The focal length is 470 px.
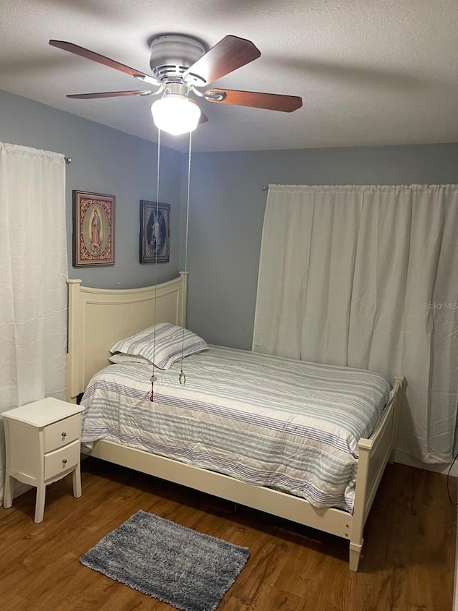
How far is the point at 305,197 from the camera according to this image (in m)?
3.81

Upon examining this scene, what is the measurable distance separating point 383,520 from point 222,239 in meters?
2.56

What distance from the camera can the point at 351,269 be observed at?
3.69m

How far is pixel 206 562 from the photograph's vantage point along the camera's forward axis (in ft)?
8.05

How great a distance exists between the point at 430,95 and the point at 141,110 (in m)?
1.65

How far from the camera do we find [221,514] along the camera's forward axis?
2920 mm

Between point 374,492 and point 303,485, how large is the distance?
52 centimetres

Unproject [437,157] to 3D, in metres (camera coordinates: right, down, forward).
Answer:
(1.51, -1.07, 3.39)

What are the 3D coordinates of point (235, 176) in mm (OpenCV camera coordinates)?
(54, -1131, 4113)

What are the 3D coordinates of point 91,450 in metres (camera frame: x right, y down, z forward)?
(-0.94, 0.99, 3.19)

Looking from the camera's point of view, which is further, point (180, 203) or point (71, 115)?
point (180, 203)

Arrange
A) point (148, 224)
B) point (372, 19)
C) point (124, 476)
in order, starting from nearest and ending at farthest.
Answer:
point (372, 19) < point (124, 476) < point (148, 224)

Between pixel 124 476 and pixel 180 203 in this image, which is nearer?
pixel 124 476

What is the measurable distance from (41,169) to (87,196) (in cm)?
45

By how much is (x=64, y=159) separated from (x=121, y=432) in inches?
71.6

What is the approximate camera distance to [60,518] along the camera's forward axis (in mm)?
2793

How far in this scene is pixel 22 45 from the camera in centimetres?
196

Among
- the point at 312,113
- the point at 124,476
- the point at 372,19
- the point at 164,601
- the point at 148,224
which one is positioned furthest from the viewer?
the point at 148,224

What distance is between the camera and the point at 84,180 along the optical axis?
3272mm

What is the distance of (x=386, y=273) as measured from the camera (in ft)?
11.8

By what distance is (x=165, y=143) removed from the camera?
12.9 ft

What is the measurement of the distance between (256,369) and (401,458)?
138cm
